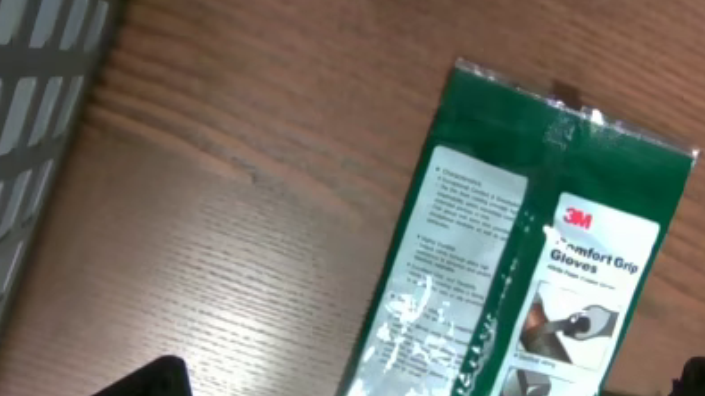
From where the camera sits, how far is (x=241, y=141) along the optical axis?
29.7 cm

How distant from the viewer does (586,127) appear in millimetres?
285

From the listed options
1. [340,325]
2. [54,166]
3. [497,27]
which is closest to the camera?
[54,166]

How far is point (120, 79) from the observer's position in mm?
292

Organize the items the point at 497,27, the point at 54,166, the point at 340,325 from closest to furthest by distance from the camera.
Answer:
the point at 54,166 < the point at 497,27 < the point at 340,325

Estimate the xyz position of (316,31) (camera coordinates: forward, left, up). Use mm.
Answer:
(287, 17, 82)

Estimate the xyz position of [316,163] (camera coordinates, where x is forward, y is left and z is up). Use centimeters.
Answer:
(29.8, 1.7, 1.8)

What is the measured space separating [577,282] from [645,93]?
0.353 ft

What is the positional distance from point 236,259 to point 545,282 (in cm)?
15.9

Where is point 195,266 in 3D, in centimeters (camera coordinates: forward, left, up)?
(30.8, 7.8, -3.5)

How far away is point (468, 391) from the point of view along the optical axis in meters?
0.30

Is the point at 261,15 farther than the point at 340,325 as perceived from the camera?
No

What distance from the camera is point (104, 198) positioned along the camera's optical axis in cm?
30.2

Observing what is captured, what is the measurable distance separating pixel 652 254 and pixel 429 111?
14.3cm

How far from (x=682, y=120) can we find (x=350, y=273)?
7.77 inches

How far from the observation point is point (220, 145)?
11.69 inches

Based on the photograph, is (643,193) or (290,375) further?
(290,375)

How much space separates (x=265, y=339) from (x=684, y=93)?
0.26 m

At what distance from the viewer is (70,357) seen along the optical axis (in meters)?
0.32

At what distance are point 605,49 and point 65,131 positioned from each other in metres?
0.26

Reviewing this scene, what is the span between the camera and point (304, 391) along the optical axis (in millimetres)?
319

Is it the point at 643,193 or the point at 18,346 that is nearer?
the point at 643,193

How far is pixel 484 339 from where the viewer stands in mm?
297
